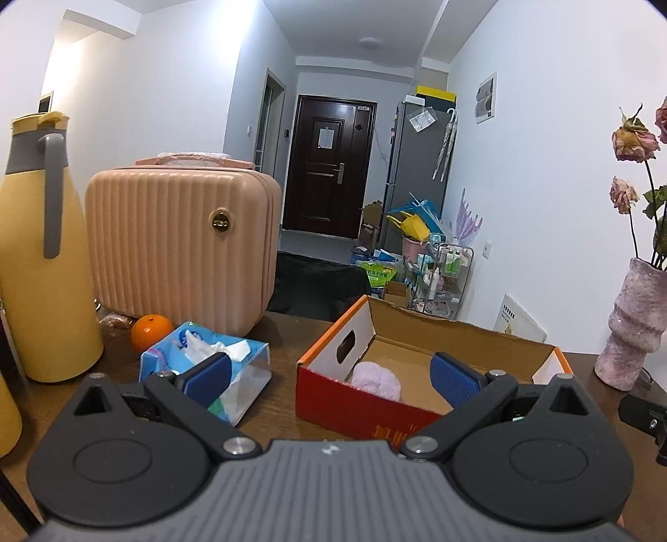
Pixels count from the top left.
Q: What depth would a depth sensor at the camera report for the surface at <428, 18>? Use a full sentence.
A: The image puts the surface at <428, 18> at a depth of 209 cm.
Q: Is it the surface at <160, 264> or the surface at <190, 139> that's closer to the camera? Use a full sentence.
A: In the comparison between the surface at <160, 264> and the surface at <190, 139>, the closer to the camera is the surface at <160, 264>.
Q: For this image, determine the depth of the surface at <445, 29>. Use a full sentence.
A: The estimated depth of the surface at <445, 29> from the camera is 206 cm.
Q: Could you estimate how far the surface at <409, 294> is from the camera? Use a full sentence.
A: The distance from the camera to the surface at <409, 294> is 222 cm.
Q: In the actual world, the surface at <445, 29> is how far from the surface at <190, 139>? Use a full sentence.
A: The surface at <445, 29> and the surface at <190, 139> sit about 253 cm from each other.
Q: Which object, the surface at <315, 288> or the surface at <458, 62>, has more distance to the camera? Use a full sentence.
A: Of the two, the surface at <315, 288> and the surface at <458, 62>, the farther is the surface at <458, 62>.
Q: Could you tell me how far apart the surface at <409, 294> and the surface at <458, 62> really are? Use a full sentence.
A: From the surface at <409, 294> to the surface at <458, 62> it is 240 cm.
